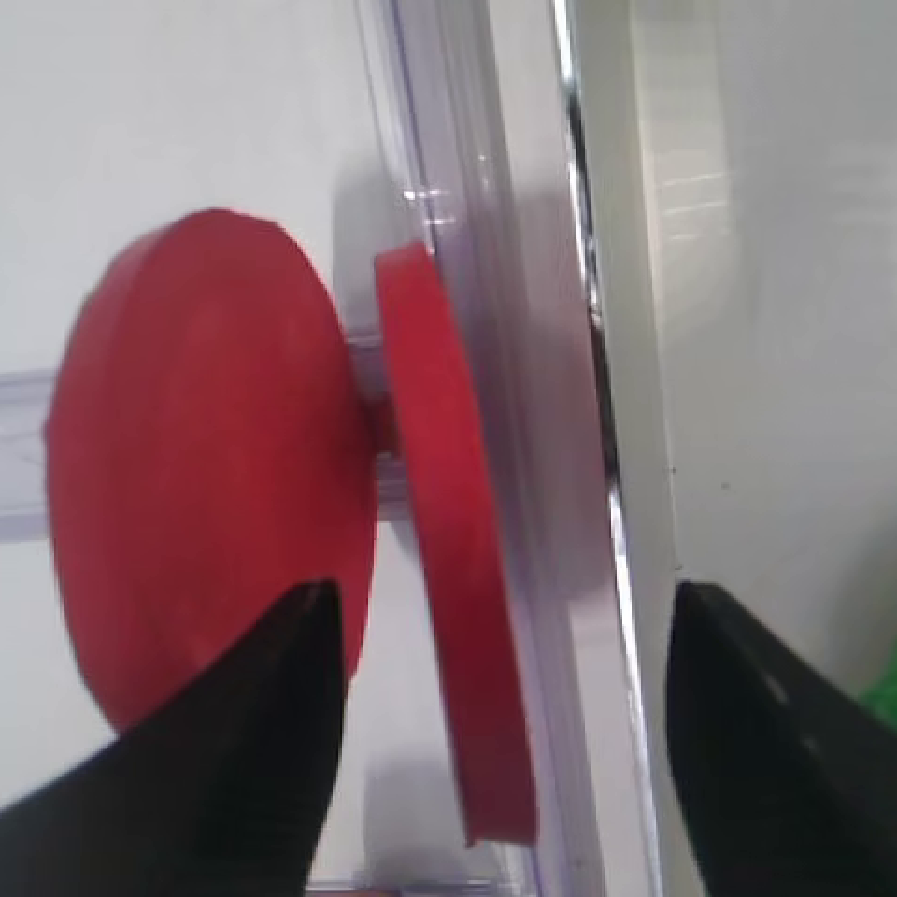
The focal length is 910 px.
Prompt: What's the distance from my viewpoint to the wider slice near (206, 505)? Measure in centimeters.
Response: 11.3 cm.

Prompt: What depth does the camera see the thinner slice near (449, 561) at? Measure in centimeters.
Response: 9.7 cm.

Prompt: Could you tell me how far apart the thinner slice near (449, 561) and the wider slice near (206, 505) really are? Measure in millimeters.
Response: 35 mm.

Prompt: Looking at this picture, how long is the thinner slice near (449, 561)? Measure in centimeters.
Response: 7.5 cm.

